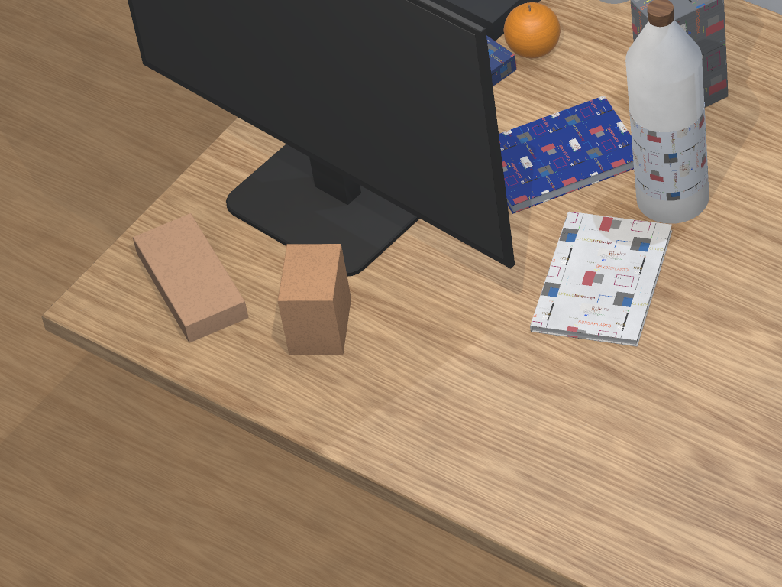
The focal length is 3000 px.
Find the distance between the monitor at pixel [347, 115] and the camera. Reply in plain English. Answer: Along the camera's viewing axis, the monitor at pixel [347, 115] is 11.6 feet out.
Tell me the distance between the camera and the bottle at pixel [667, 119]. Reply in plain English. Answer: Looking through the camera, the bottle at pixel [667, 119] is about 11.4 feet away.
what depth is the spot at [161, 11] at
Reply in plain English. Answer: From where the picture was taken, the spot at [161, 11] is about 12.1 feet away.
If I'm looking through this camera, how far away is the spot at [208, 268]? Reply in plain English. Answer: The camera is separated from the spot at [208, 268] by 11.9 feet.
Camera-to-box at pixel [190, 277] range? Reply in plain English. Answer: The box at pixel [190, 277] lies at roughly 11.8 feet from the camera.
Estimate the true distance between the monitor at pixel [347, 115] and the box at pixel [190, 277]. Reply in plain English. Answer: The monitor at pixel [347, 115] and the box at pixel [190, 277] sit about 0.9 feet from each other.
